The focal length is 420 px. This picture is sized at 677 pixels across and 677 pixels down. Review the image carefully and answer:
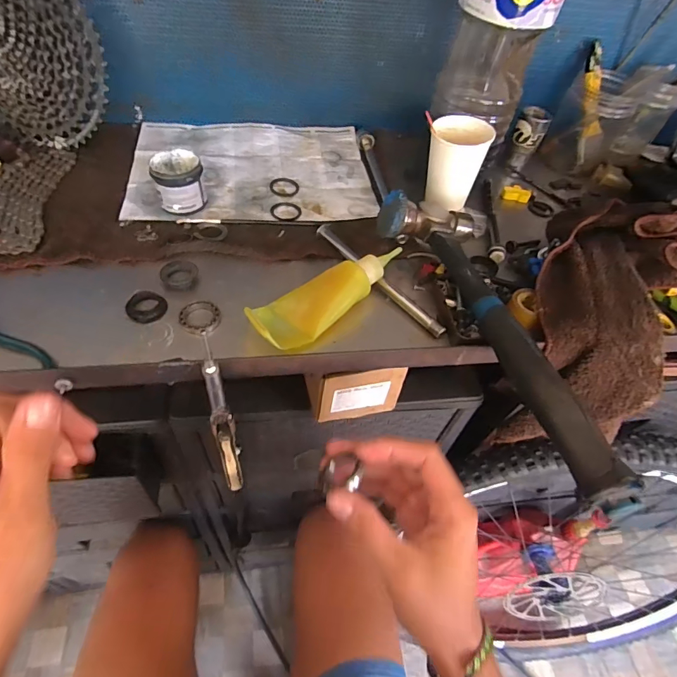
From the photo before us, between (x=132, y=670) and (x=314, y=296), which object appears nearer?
(x=314, y=296)

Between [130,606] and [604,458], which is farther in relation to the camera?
[130,606]

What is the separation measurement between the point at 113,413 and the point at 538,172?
69.3 cm

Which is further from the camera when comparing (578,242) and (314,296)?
(578,242)

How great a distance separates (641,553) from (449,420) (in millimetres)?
1029

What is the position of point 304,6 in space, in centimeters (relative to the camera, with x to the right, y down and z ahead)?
(-4.0, -39.6, 50.1)

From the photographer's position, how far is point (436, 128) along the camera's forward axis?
49.0 centimetres

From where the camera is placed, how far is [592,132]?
2.013 ft

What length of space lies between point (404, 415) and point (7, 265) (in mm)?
452

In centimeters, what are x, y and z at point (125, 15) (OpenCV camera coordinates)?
(-24.6, -37.2, 48.2)

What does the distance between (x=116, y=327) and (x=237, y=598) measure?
0.884 metres

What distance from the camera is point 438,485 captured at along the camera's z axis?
0.278m

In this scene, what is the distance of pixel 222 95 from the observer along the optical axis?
1.891ft

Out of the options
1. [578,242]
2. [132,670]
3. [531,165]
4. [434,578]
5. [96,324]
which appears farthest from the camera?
[531,165]

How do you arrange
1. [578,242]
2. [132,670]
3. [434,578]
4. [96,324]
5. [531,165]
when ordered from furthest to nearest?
[531,165] → [132,670] → [578,242] → [96,324] → [434,578]

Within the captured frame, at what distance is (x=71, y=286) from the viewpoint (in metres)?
0.397

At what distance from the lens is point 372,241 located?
1.571ft

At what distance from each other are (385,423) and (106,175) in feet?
1.493

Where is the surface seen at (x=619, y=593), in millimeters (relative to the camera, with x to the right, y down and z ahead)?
(717, 652, 1082)

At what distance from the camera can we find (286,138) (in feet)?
1.945

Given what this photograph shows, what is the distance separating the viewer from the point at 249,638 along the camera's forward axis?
94.6 cm

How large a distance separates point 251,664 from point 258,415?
0.782 meters

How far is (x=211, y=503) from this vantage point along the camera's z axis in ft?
2.197
